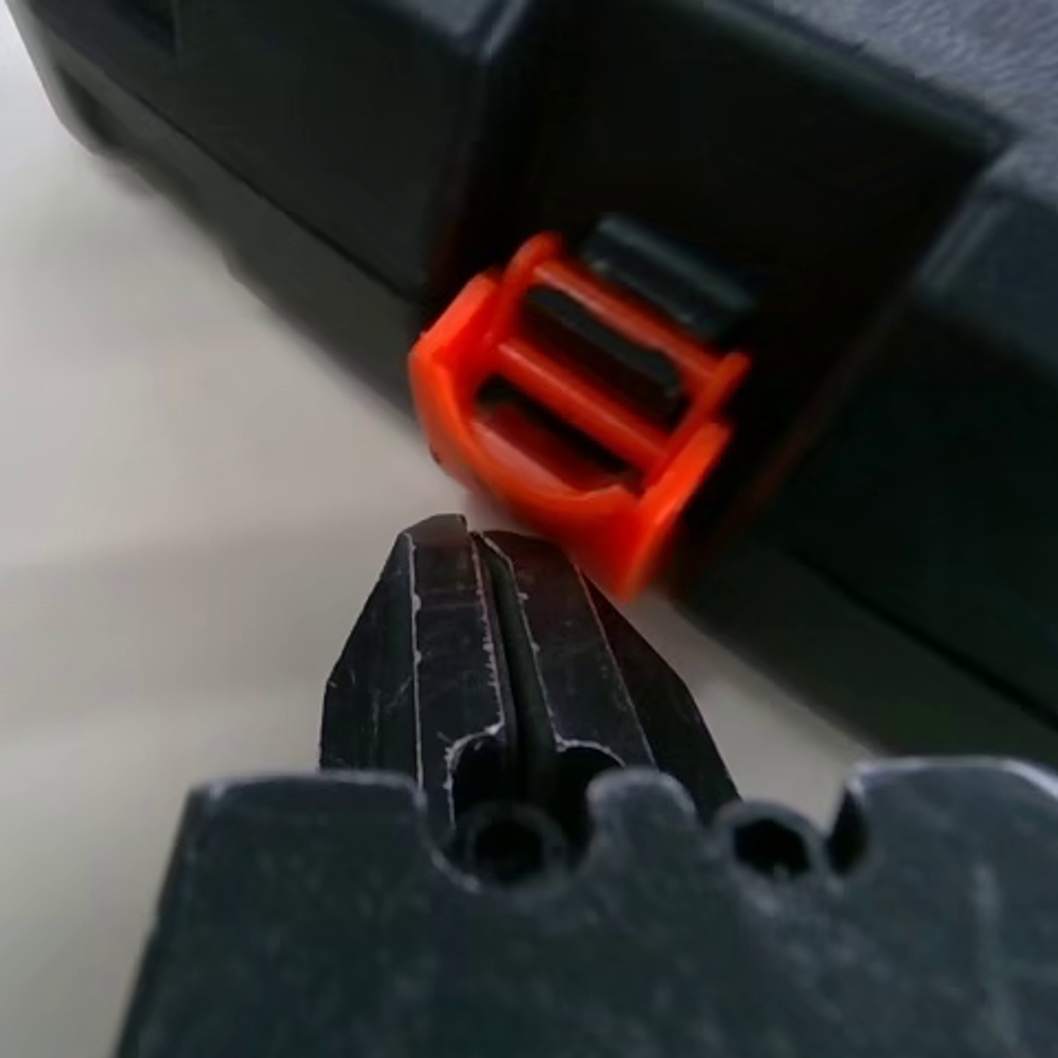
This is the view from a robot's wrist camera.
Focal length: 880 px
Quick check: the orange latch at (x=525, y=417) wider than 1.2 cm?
yes

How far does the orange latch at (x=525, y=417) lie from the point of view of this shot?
9.0 cm

